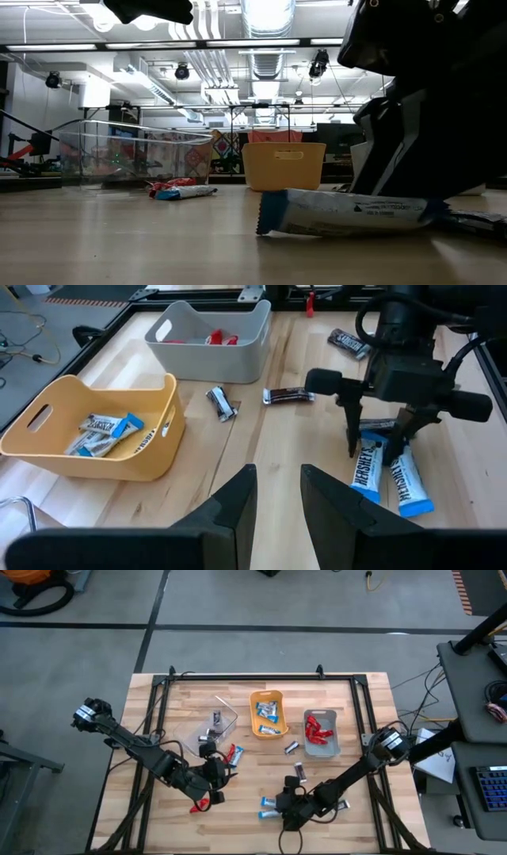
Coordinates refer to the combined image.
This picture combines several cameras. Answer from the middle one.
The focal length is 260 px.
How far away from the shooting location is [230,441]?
36.6 cm

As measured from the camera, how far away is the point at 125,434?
37.7 centimetres

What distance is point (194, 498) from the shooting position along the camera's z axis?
319mm

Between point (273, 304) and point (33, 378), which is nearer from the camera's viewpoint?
point (273, 304)

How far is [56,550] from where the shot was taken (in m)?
0.036

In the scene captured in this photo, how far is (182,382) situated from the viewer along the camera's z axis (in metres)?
0.458

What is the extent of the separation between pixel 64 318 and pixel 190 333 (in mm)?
2830

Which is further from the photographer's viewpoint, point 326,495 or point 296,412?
point 296,412

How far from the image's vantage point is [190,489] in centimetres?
32.7

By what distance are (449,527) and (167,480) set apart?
33.1 cm

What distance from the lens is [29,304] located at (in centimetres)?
284.2

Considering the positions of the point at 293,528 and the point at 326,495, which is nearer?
the point at 326,495

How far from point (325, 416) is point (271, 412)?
8.1 cm

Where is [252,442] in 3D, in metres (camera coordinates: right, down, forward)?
(-0.005, 0.018, 0.361)

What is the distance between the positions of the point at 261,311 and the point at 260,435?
0.777ft

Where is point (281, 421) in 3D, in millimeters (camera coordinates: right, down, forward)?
(38, -12, 377)

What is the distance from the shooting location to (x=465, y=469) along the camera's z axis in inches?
11.75

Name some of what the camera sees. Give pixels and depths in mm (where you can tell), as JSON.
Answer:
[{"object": "grey basket", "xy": [211, 340]}, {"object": "orange basket", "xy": [96, 435], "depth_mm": 385}]
